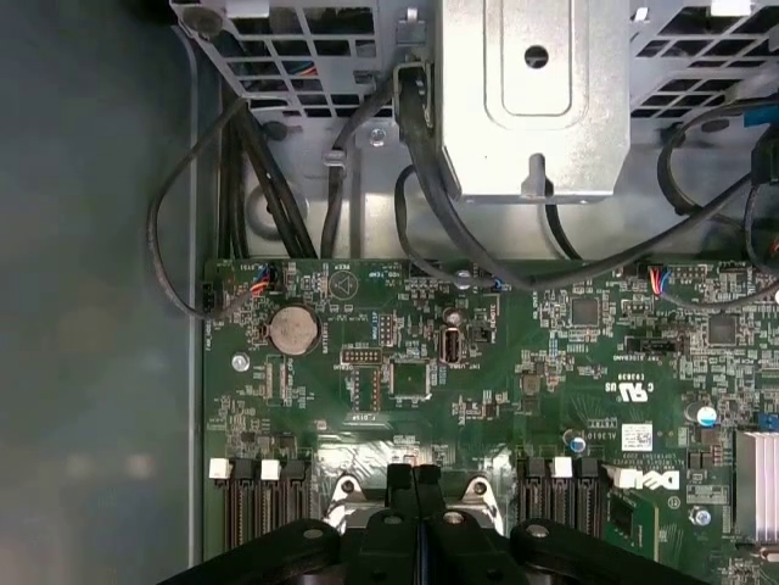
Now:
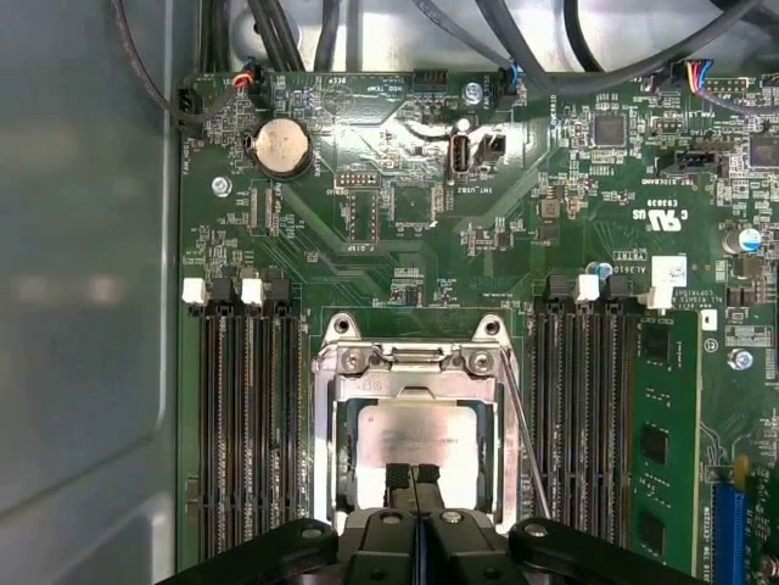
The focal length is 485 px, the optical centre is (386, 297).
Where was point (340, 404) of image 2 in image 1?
hidden
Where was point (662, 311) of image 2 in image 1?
[627, 491]
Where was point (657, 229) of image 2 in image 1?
[627, 400]
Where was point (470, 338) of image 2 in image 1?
[461, 497]
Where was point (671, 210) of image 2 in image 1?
[639, 383]
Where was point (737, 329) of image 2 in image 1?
[697, 488]
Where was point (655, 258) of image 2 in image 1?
[624, 426]
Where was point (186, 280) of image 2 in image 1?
[212, 459]
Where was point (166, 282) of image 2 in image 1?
[192, 446]
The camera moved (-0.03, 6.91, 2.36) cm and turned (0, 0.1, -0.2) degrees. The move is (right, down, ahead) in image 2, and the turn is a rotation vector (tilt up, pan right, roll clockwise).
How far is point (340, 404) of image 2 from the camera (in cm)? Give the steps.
In image 1: hidden, so can't triangulate
Depth by eye ~ 17.9 cm
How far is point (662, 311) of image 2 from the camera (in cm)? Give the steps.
In image 1: (627, 491)
Lens distortion: small
With the camera's turn undone = (627, 491) rotated by (0, -0.1, 0.2) degrees = (625, 492)
Parallax in y = 492 - 311 = 181 px
Pixels from centre = 492 - 297 = 195 px
Depth = (focal length * move down - pixels from centre * move ahead) / parallax = (485 * 6.91 - 195 * 2.36) / 181 = (3351.35 - 460.2) / 181 = 2891.15 / 181 = 16.0 cm
